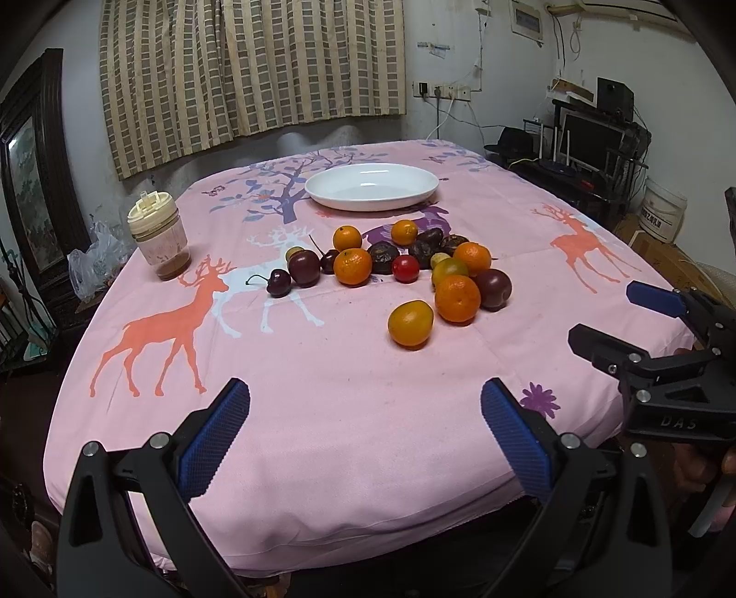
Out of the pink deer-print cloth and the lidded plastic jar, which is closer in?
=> the pink deer-print cloth
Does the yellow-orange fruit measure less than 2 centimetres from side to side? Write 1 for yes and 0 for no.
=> 0
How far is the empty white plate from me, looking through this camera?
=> about 54.9 centimetres
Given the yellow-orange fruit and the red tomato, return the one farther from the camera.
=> the red tomato
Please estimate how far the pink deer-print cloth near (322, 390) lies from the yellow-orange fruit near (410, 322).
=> about 9.0 centimetres
